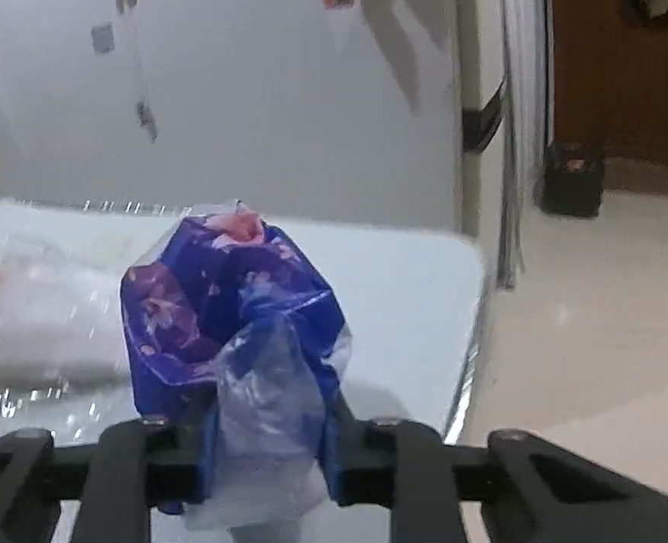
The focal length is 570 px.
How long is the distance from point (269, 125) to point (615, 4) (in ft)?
7.508

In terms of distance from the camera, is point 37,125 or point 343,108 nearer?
point 343,108

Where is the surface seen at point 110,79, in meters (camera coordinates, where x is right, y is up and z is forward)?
(-0.443, 0.387, 1.030)

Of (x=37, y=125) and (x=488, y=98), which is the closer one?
(x=488, y=98)

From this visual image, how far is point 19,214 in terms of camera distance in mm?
479

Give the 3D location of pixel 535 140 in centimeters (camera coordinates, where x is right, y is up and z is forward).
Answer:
(94.7, 60.1, 248.7)

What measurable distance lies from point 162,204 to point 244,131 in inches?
10.35

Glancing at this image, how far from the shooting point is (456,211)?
3.041ft

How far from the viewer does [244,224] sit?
7.20 inches

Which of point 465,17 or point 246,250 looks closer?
point 246,250

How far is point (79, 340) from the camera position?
23.6 cm

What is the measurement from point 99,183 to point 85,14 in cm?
37.5

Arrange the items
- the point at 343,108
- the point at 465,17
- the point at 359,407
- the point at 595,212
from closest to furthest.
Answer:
the point at 359,407, the point at 465,17, the point at 343,108, the point at 595,212

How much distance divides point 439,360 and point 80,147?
111.3 cm

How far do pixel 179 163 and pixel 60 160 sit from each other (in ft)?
1.123

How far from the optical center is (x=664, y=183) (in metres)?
2.449

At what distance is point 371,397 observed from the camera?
0.762ft

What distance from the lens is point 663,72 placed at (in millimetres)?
2391

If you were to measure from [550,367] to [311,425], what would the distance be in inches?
55.55

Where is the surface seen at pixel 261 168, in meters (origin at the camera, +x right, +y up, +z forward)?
(-0.129, 0.186, 1.009)

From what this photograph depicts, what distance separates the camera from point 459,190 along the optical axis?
91.2cm

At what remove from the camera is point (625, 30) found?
2368 mm

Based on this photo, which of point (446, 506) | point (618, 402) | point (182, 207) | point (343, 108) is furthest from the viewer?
point (618, 402)
